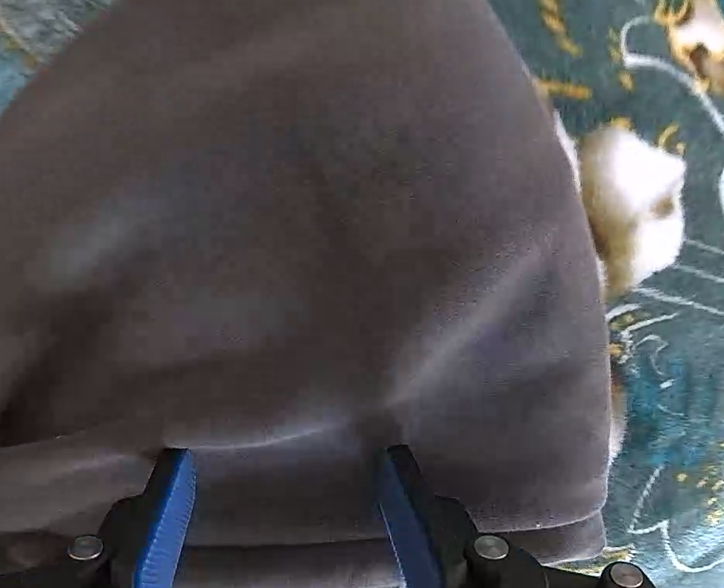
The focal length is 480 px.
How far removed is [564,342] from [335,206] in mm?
62

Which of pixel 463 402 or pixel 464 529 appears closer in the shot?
pixel 464 529

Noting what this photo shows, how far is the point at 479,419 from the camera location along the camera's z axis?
11.2 centimetres

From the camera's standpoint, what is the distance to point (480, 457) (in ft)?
0.37

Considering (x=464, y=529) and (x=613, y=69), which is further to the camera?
(x=613, y=69)

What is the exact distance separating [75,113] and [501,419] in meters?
0.13

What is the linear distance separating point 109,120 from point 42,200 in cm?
2.7

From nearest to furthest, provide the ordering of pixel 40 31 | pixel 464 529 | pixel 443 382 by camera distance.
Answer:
pixel 464 529
pixel 443 382
pixel 40 31

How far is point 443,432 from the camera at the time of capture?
11.3 cm

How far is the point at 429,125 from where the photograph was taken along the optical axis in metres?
0.10

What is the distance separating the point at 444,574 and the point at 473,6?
116mm

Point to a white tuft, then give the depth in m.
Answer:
(634, 197), 0.132 m

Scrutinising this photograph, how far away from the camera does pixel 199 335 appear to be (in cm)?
10.8

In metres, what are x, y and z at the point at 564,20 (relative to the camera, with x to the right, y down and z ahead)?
(0.067, -0.086, 0.124)

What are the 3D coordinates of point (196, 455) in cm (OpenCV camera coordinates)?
(-4.1, 4.1, 11.2)

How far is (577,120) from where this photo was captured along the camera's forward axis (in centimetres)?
13.0

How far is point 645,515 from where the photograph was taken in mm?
146

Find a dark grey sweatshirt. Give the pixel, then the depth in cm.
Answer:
(270, 206), 10.3 cm

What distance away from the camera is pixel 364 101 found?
0.10 m
